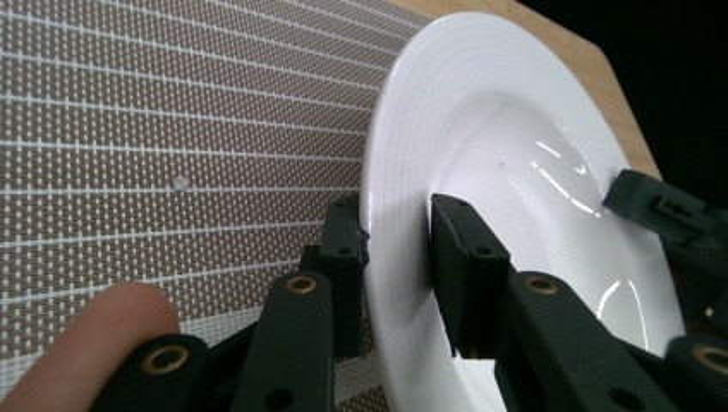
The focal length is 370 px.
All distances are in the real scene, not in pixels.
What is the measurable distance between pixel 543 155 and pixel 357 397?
145mm

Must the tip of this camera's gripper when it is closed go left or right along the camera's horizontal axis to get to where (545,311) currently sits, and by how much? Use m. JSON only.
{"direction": "right", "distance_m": 0.020}

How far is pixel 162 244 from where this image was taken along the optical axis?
4.04 inches

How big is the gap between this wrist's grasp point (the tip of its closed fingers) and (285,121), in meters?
0.062

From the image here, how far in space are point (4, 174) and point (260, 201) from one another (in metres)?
0.063

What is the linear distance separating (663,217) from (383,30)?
0.175 metres

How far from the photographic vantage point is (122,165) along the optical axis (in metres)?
0.103

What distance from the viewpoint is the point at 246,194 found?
122 mm

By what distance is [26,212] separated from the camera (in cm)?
8.8

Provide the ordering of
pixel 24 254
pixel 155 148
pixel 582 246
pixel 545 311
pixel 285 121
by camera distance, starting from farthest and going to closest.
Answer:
pixel 582 246, pixel 285 121, pixel 155 148, pixel 24 254, pixel 545 311

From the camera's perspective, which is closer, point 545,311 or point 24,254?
point 545,311

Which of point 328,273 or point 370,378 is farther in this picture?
point 370,378

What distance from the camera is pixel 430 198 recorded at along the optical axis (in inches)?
4.16

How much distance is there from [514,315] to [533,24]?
35.8 centimetres

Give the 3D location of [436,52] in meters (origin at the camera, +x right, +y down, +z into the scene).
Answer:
(0.022, -0.047, 0.113)

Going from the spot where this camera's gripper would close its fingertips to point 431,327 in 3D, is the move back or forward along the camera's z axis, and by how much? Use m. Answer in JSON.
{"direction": "back", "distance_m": 0.023}

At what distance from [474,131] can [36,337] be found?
156mm

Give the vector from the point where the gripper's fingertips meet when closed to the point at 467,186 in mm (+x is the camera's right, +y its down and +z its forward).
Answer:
(36, -16, 50)

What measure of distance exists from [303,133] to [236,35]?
0.045 meters

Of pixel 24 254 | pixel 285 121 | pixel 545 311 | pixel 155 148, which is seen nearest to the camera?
pixel 545 311

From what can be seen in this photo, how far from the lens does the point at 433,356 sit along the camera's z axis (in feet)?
0.289

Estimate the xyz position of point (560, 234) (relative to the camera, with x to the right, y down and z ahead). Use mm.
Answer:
(104, 15, 197)

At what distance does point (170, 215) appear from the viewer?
107 millimetres

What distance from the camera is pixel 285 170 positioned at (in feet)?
0.440

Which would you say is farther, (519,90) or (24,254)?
(519,90)

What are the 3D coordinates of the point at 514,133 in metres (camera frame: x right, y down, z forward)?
(0.072, -0.035, 0.177)

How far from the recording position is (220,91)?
12.9cm
